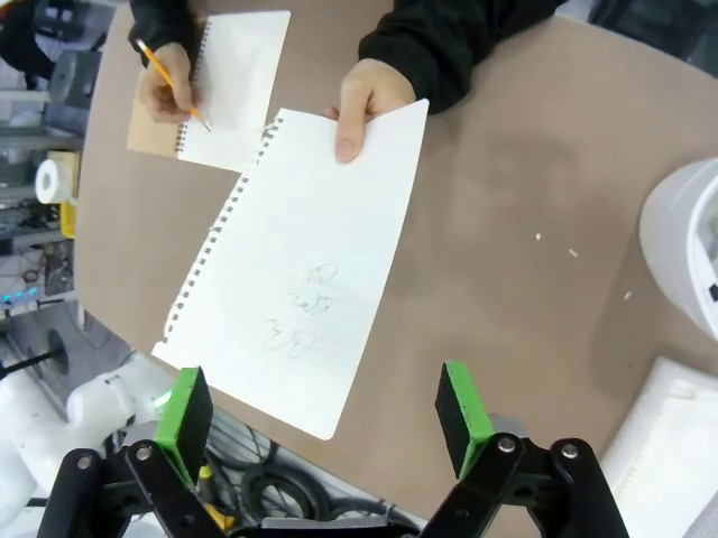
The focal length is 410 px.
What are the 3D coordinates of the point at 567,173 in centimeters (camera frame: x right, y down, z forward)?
(19.1, -9.8, 33.6)

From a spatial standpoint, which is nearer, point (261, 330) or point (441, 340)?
point (261, 330)

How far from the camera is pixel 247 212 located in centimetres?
26.9

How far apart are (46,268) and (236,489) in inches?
104.09

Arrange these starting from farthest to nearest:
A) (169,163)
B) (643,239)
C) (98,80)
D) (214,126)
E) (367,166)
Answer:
(98,80), (169,163), (214,126), (643,239), (367,166)

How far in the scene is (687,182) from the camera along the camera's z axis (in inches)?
9.00

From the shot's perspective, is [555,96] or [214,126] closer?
[555,96]

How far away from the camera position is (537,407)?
38.5cm

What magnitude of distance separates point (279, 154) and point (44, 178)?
1941mm

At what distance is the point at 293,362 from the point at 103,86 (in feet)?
2.215

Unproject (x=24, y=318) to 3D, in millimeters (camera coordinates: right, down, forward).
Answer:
(-2935, 349, 2683)

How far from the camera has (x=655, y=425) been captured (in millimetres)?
317

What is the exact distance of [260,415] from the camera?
1.770 ft

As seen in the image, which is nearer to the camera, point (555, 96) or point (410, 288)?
point (555, 96)

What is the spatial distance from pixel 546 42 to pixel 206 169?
0.430 metres

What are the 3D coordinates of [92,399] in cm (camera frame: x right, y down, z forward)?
(-49.5, 22.3, 61.8)

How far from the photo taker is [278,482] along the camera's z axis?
73.2 centimetres

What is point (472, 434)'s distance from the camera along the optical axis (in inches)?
3.97

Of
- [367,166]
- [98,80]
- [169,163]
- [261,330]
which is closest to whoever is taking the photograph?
[261,330]

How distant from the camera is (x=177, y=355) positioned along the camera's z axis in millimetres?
234

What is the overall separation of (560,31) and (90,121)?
752mm

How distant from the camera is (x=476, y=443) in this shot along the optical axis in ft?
0.328

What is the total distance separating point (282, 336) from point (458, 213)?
23.1 centimetres
